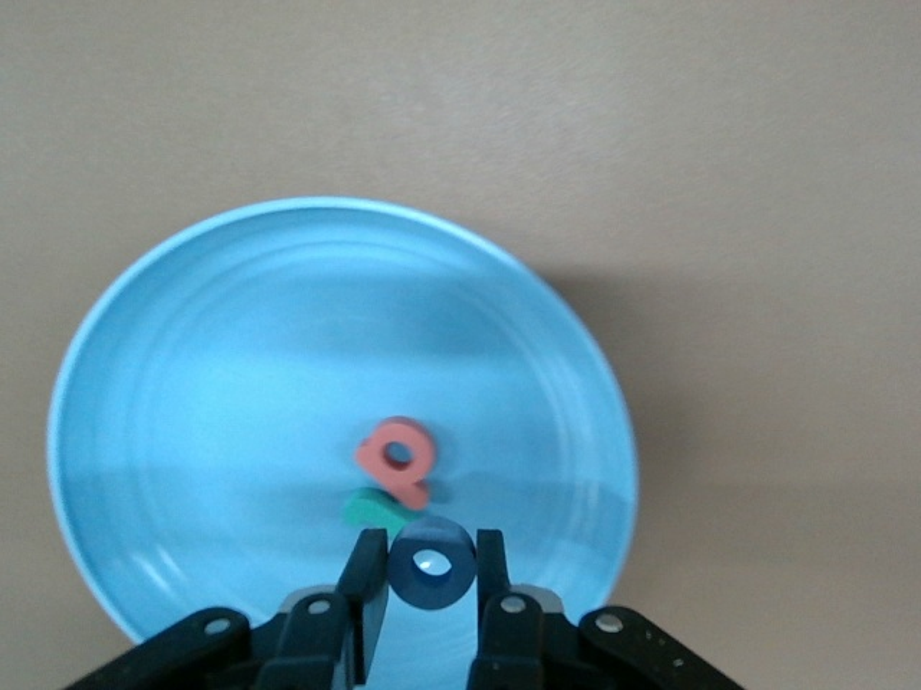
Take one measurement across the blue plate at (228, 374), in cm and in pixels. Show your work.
Real size: about 18.7 cm
Opposite edges: (50, 427), (622, 399)
Size in pixels = sqrt((622 - 50)^2 + (427 - 399)^2) = 573 px
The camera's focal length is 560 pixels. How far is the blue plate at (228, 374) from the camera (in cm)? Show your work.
Distance = focal length * real size / size in pixels = 560 * 18.7 / 573 = 18.3 cm
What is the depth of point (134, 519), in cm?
20.4
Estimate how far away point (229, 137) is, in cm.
18.4
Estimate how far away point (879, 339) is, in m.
0.197
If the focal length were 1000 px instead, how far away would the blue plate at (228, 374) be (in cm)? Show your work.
Distance = focal length * real size / size in pixels = 1000 * 18.7 / 573 = 32.6 cm
